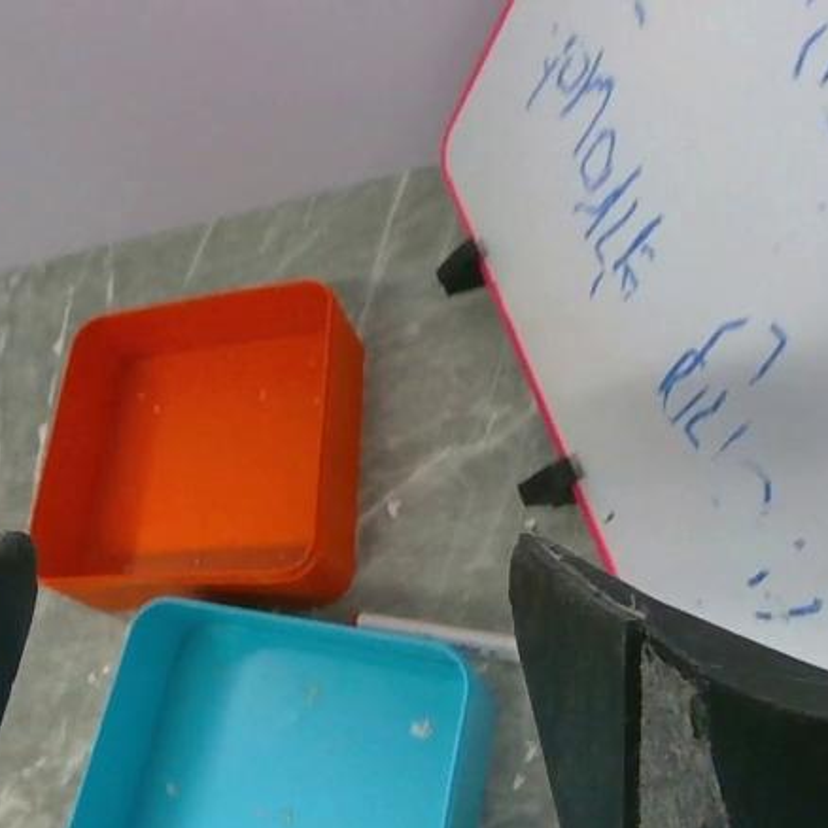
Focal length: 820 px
With x growing to the right, is centre_x minus the blue tray seen at (284, 783)'s x less than zero?
Answer:
no
Which side edge of the image, right or left, would the orange bin seen at (201, 467) reach first if pushed sideways along the shortest route out?
Answer:
left
